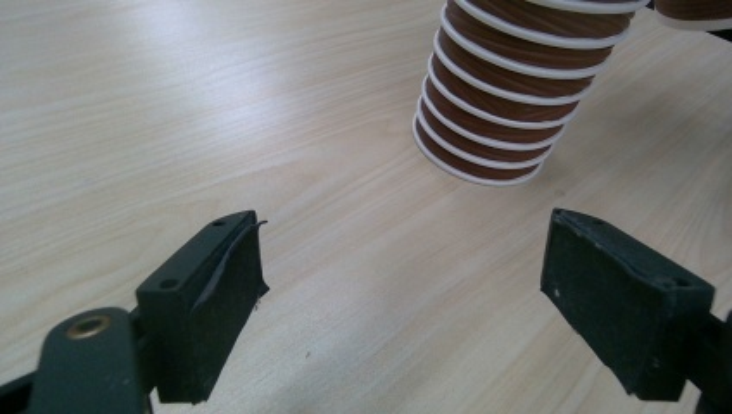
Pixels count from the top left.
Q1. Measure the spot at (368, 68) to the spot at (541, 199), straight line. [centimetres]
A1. ~16.2 centimetres

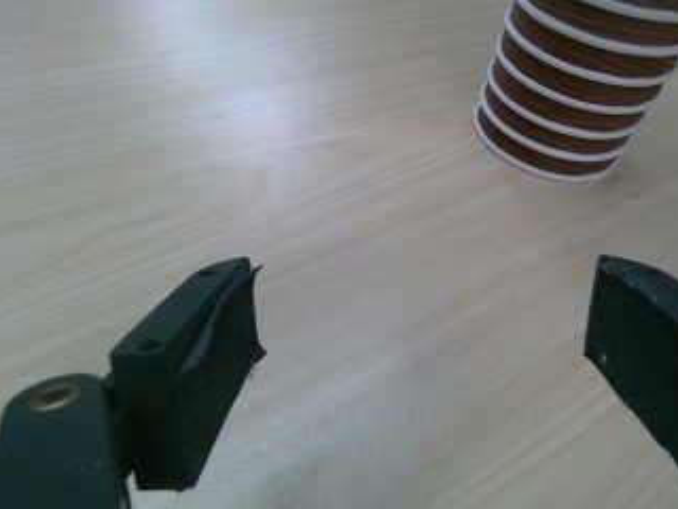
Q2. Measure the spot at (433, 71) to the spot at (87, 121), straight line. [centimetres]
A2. ~20.9 centimetres

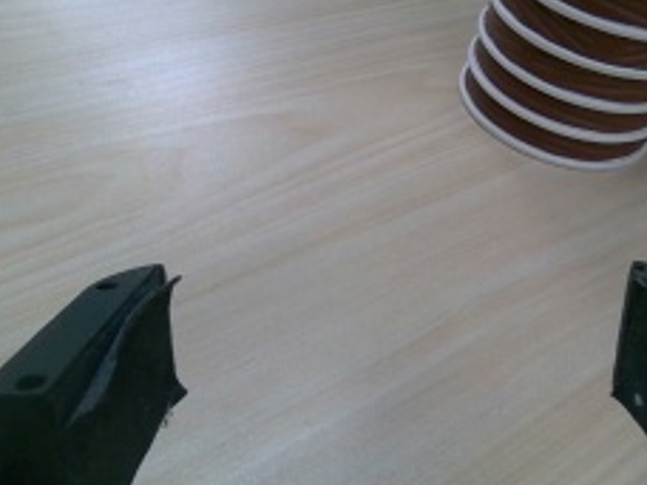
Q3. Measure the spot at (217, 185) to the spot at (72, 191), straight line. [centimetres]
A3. ~4.8 centimetres

